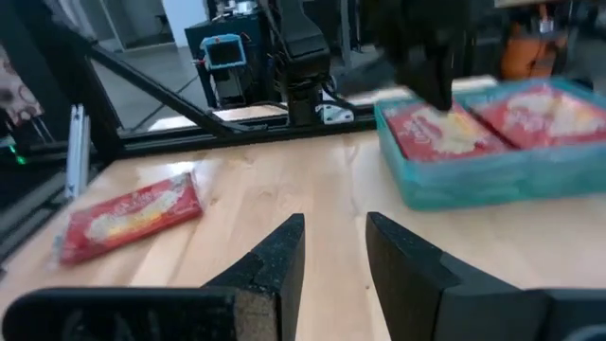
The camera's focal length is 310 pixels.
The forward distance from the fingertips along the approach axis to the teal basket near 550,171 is 18.4 centimetres.
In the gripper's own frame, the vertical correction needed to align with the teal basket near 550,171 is 4.9 centimetres down.
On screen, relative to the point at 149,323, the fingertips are higher.
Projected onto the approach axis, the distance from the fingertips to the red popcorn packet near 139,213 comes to 24.5 centimetres.
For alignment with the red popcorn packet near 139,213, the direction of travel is left.
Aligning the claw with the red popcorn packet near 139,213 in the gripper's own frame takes 22.0 centimetres left and 12.8 centimetres down.
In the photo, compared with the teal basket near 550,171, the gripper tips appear lower.
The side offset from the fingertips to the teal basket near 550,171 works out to 23.2 centimetres right.
